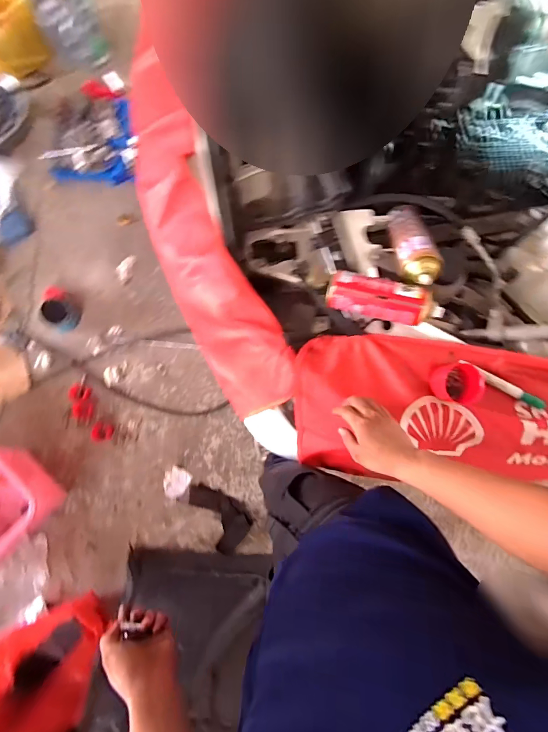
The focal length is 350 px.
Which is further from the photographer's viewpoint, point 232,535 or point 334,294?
point 232,535

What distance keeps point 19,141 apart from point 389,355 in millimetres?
1949

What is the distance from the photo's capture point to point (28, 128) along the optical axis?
5.284 feet

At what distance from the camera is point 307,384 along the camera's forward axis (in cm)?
64.7

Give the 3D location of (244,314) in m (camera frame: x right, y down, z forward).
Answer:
(-0.057, -0.099, 0.684)

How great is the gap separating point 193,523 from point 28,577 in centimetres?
66.1

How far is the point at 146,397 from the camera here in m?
1.500

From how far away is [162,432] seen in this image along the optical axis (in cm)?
145.8

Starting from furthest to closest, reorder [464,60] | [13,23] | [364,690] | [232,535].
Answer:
1. [13,23]
2. [232,535]
3. [464,60]
4. [364,690]

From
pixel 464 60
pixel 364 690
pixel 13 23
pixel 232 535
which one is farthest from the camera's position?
pixel 13 23

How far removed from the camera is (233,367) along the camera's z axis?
32.43 inches

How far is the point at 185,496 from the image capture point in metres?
1.438

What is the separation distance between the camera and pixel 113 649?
431 mm

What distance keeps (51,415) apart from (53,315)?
0.423 metres

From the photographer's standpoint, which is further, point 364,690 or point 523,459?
point 523,459

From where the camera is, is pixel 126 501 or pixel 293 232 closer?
pixel 293 232

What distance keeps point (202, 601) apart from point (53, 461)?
2.721ft

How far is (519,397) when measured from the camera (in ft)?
1.959

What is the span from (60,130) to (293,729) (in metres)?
2.159

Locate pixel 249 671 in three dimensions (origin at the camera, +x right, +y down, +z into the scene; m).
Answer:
(-0.029, 0.360, 0.417)

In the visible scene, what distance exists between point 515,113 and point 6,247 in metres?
1.919

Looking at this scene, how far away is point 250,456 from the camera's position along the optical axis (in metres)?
1.451

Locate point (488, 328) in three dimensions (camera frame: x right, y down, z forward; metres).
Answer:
(0.386, -0.067, 0.635)
